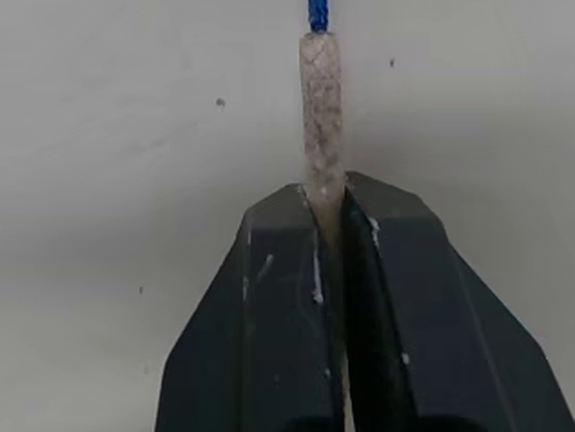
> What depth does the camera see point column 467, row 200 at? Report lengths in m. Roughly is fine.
0.10m
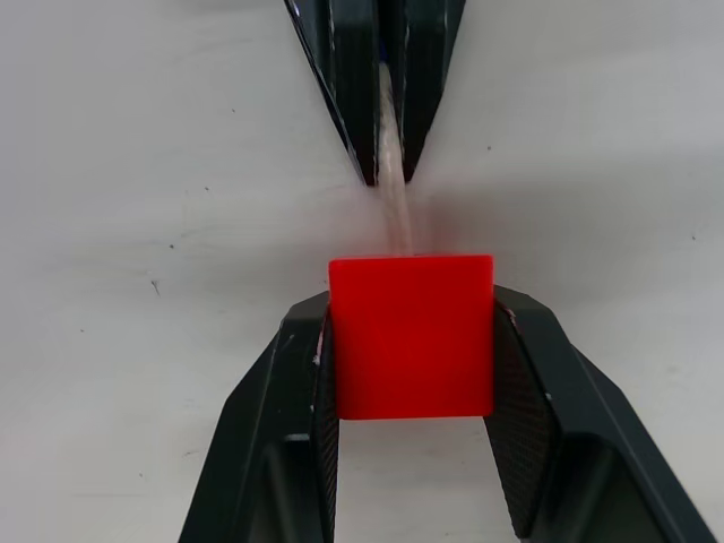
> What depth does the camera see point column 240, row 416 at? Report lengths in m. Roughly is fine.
0.06m
